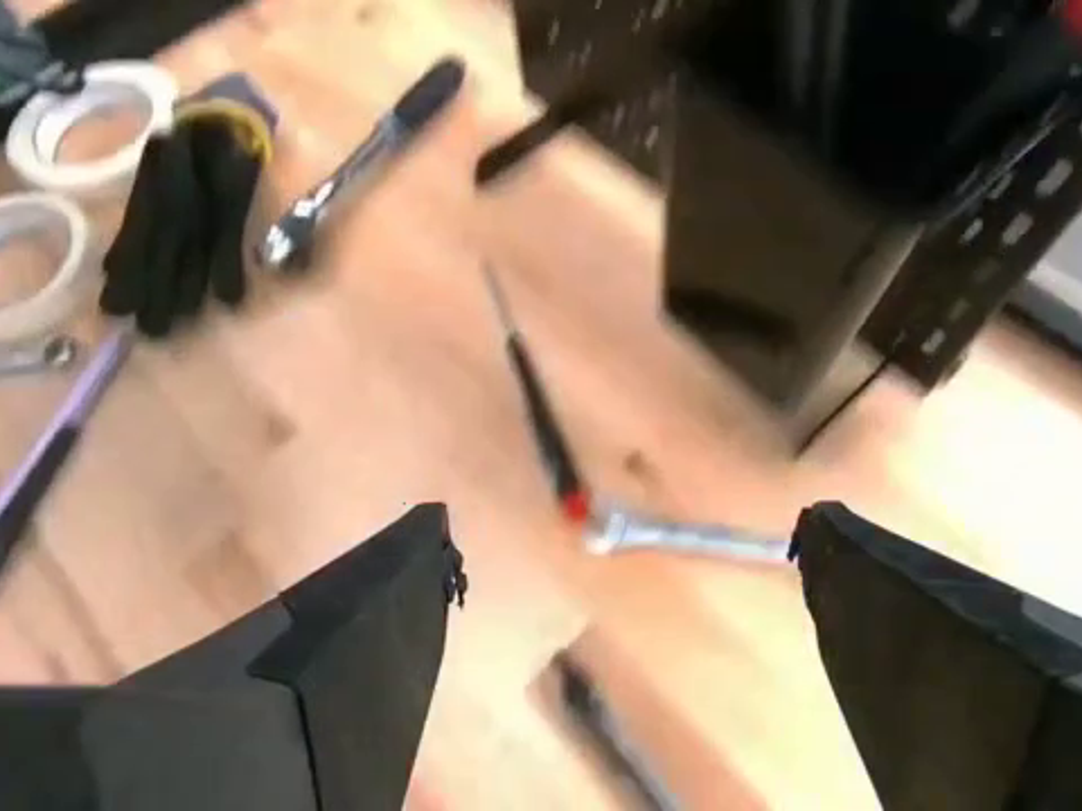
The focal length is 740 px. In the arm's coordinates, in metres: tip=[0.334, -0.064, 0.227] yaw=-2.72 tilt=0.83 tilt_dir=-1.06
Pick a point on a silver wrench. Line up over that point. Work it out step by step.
Silver wrench: pixel (686, 537)
Spot straight below the gripper: (640, 696)
Error right in the image: about 0.025 m
Error up in the image: about 0.072 m
Image right, in the arm's axes = (cos(yaw), sin(yaw)) = (cos(-2.72), sin(-2.72)) = (-0.912, -0.409)
Image up, in the arm's axes = (-sin(yaw), cos(yaw)) = (0.409, -0.912)
Move = error right * image right + error up * image up = 0.025 * (-0.912, -0.409) + 0.072 * (0.409, -0.912) = (0.007, -0.076) m
Target = tip + move = (0.334, -0.064) + (0.007, -0.076) = (0.341, -0.140) m
Length of the move = sqrt(0.007^2 + (-0.076)^2) = 0.076 m
Lined up to begin with (within 0.02 m)? 0.076 >= 0.02, so no
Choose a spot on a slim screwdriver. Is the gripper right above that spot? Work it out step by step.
Slim screwdriver: pixel (537, 411)
Spot straight below the gripper: (640, 696)
Error right in the image: about -0.048 m
Error up in the image: about 0.140 m
Image right, in the arm's axes = (cos(yaw), sin(yaw)) = (cos(-2.72), sin(-2.72)) = (-0.912, -0.409)
Image up, in the arm's axes = (-sin(yaw), cos(yaw)) = (0.409, -0.912)
Move = error right * image right + error up * image up = -0.048 * (-0.912, -0.409) + 0.140 * (0.409, -0.912) = (0.101, -0.108) m
Target = tip + move = (0.334, -0.064) + (0.101, -0.108) = (0.435, -0.172) m
Length of the move = sqrt(0.101^2 + (-0.108)^2) = 0.148 m
Lined up (within 0.02 m)? 0.148 >= 0.02, so no
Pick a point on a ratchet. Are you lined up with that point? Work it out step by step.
Ratchet: pixel (359, 156)
Spot straight below the gripper: (640, 696)
Error right in the image: about -0.164 m
Error up in the image: about 0.318 m
Image right, in the arm's axes = (cos(yaw), sin(yaw)) = (cos(-2.72), sin(-2.72)) = (-0.912, -0.409)
Image up, in the arm's axes = (-sin(yaw), cos(yaw)) = (0.409, -0.912)
Move = error right * image right + error up * image up = -0.164 * (-0.912, -0.409) + 0.318 * (0.409, -0.912) = (0.280, -0.223) m
Target = tip + move = (0.334, -0.064) + (0.280, -0.223) = (0.614, -0.287) m
Length of the move = sqrt(0.280^2 + (-0.223)^2) = 0.358 m
Lined up (within 0.02 m)? 0.358 >= 0.02, so no
